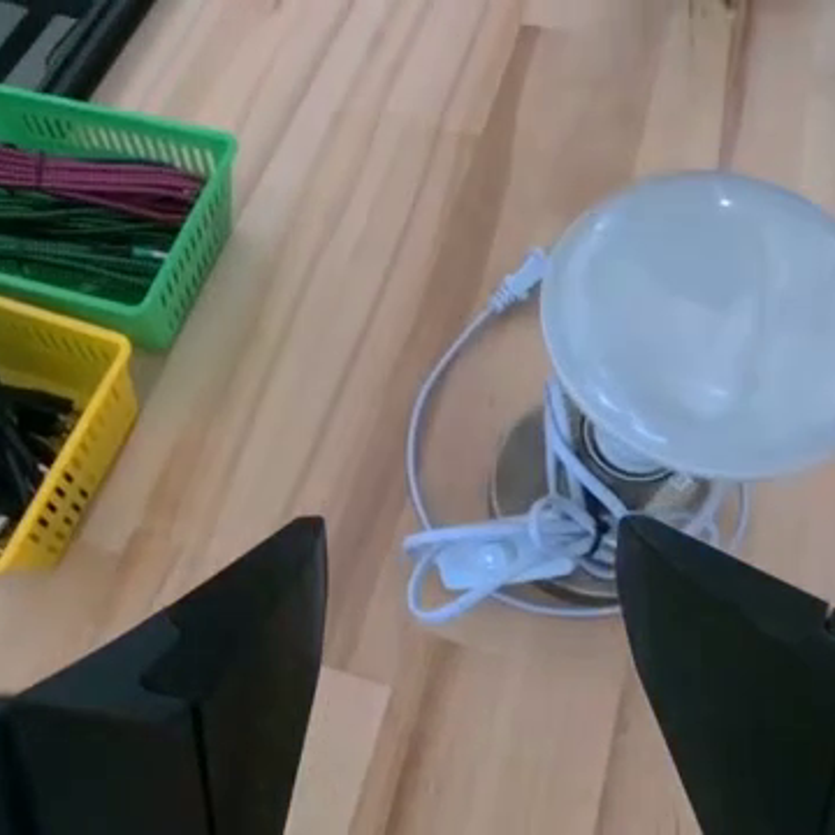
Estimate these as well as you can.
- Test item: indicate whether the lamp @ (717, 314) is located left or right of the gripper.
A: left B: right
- B
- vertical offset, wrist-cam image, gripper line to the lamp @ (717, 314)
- up: 1.6cm
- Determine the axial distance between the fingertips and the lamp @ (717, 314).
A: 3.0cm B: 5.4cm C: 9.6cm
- C
